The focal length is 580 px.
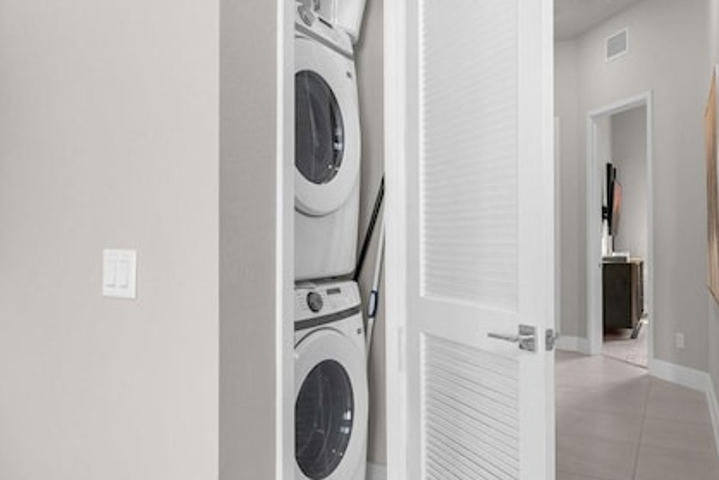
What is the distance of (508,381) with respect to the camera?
168cm

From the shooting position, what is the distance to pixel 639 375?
4.71m

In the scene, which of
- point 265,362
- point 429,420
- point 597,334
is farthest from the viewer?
point 597,334

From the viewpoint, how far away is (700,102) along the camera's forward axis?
417cm

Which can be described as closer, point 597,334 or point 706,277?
point 706,277

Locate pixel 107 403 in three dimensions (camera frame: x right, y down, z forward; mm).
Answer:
(-602, 391, 1447)

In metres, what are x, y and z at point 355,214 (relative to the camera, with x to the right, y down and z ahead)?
(-0.01, -0.10, 2.29)

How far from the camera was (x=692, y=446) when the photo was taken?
10.2 ft

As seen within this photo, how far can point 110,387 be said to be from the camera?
1437 millimetres

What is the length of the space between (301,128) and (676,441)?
2.74 metres

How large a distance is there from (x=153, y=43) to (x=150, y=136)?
0.69ft

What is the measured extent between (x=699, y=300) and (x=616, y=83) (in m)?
2.08

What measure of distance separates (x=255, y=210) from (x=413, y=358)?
3.38ft

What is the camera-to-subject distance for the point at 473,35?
1.79 metres

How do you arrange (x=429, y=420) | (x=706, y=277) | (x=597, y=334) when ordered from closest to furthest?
(x=429, y=420)
(x=706, y=277)
(x=597, y=334)

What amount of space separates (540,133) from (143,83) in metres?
1.00

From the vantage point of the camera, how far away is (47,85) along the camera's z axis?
1.53 metres

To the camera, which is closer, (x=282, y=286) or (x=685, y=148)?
(x=282, y=286)

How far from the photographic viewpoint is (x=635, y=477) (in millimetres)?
2741

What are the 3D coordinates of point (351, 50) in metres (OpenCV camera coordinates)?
(-0.03, -0.75, 2.27)

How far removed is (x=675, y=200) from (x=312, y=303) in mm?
3671

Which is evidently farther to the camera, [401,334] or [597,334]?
[597,334]

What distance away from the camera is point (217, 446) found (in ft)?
4.17
